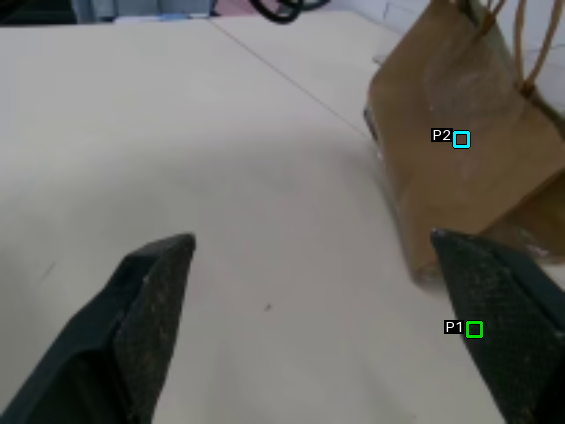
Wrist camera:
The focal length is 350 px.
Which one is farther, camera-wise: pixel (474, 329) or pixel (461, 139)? Pixel (461, 139).
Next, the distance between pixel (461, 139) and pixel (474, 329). 7.9in.
